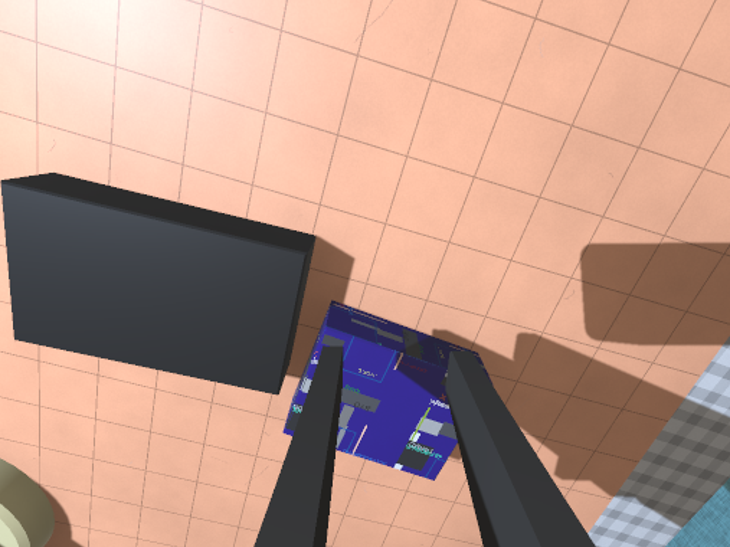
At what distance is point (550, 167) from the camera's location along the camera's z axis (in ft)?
0.501

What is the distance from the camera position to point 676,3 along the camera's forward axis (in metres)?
0.133

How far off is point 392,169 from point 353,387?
9.0 centimetres

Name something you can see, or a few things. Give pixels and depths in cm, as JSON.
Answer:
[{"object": "box", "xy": [386, 392], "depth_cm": 16.1}]

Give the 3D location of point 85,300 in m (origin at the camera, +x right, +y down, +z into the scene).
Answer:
(-0.106, 0.010, 0.148)

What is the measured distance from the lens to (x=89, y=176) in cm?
15.7

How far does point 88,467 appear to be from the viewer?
0.213 meters

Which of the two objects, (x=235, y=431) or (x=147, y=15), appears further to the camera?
(x=235, y=431)

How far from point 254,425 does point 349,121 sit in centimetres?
15.5

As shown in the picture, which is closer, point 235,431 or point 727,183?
point 727,183

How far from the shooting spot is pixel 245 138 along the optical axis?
0.495 feet

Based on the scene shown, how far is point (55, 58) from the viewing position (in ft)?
0.465

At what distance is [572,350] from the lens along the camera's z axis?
0.182 metres

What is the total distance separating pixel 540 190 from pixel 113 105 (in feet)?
0.555

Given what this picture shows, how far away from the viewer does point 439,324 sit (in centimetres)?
17.8

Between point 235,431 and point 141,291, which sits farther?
point 235,431

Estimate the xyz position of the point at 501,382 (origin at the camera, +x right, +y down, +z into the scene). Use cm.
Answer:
(6.7, 5.3, 18.9)

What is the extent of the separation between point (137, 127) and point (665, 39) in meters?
0.196
